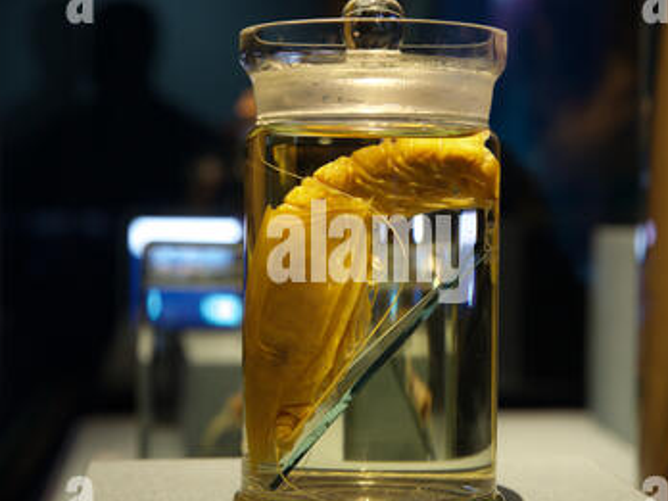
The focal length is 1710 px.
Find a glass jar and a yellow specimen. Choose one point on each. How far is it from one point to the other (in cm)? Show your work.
Glass jar: pixel (369, 277), depth ≈ 76.4 cm
Yellow specimen: pixel (329, 306), depth ≈ 76.1 cm
Difference in the image plane ≈ 2.2 cm
Depth difference = 76.4 - 76.1 = 0.3 cm
Total distance = √(difference in the image plane² + depth difference²) = √(2.2² + 0.3²) = 2.2 cm
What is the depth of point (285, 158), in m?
0.778
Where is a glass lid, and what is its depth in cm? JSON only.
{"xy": [373, 66], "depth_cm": 77.0}
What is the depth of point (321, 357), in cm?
76.3
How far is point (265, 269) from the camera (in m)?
0.778
